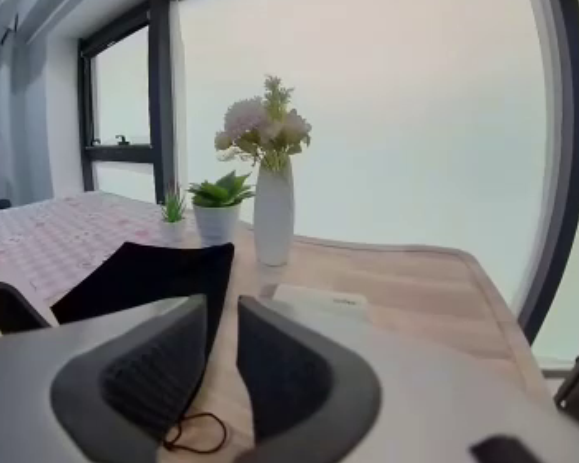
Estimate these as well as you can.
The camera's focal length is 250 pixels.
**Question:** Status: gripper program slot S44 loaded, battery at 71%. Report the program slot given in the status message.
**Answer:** The loaded program slot is S44.

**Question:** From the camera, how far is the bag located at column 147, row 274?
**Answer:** 0.391 meters.

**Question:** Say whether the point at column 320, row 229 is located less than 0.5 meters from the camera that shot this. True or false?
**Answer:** False.

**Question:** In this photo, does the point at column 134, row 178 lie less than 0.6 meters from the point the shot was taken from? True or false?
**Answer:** False.

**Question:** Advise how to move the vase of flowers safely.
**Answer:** Grip the vase gently around its body and keep it upright so it doesn't tip over.

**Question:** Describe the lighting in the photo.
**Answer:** Bright daylight from the windows

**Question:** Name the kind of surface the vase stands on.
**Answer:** A light wood-grain tabletop

